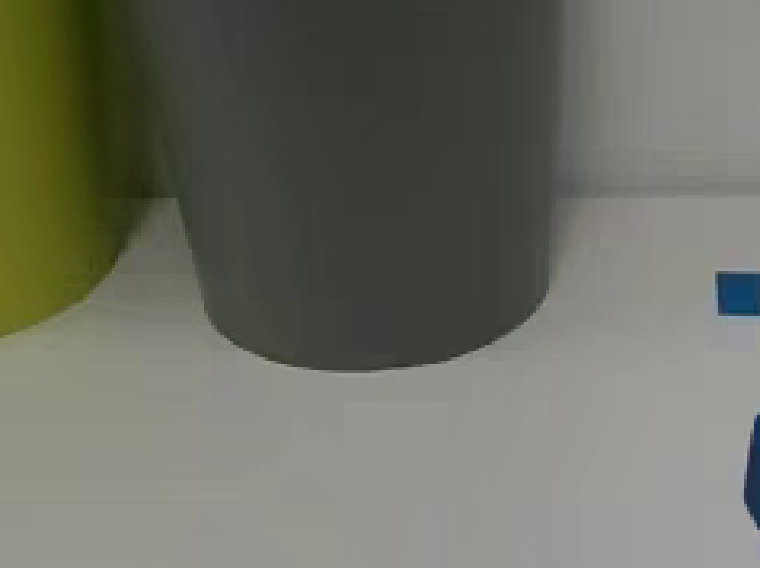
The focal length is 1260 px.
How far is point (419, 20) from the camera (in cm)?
44.6
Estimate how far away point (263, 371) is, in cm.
51.3
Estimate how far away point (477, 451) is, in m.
0.446
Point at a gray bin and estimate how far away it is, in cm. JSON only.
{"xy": [349, 36], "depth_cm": 44.6}
